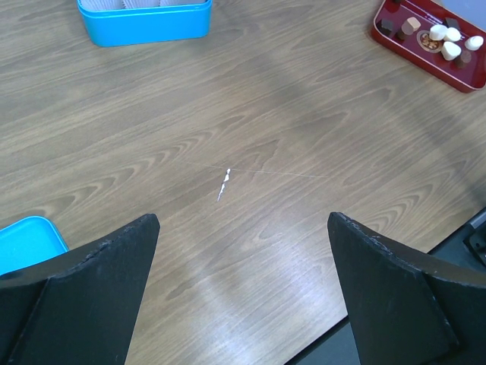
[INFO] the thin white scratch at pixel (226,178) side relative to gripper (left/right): left
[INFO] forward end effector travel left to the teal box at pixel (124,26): 14 inches
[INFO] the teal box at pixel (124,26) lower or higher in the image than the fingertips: higher
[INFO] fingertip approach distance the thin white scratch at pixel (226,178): 7 inches
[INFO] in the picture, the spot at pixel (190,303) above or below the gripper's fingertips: below
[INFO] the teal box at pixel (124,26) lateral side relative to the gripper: left
